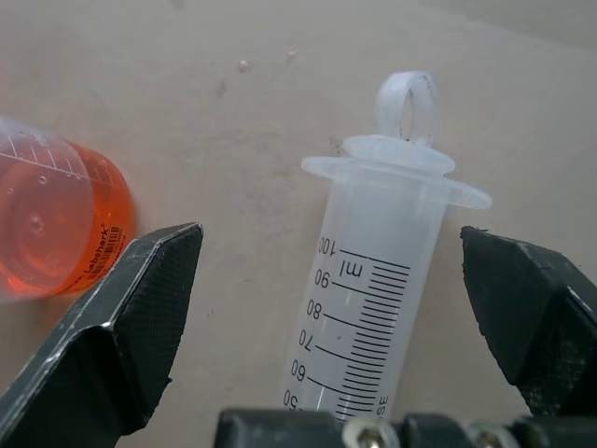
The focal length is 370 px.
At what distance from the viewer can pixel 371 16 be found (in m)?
0.147

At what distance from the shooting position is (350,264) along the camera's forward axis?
111mm

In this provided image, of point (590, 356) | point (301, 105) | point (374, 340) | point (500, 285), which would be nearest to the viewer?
point (590, 356)

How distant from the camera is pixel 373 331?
110 mm

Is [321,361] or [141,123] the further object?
[141,123]

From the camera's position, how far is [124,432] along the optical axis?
66mm

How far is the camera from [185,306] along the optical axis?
86 mm

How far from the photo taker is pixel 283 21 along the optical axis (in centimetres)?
15.5

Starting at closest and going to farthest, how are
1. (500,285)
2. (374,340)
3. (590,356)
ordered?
(590,356) < (500,285) < (374,340)

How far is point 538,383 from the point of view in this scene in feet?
0.224

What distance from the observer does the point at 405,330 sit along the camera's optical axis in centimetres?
11.4

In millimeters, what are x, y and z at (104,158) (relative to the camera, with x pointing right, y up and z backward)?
(-84, 29, -163)

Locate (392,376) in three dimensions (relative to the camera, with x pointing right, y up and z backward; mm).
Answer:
(31, -48, -114)

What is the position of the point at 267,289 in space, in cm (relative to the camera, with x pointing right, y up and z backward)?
(-1.0, -2.6, -14.5)

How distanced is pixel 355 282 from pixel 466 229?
0.114ft

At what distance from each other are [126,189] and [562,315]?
0.157m

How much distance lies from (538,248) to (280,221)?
0.092 metres

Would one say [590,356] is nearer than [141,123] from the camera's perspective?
Yes

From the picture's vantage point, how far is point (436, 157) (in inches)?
4.17

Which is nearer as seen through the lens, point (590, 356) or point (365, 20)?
point (590, 356)

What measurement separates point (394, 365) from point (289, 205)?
0.070 m

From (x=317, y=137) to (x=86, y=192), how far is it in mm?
90

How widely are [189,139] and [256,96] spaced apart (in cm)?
3.5
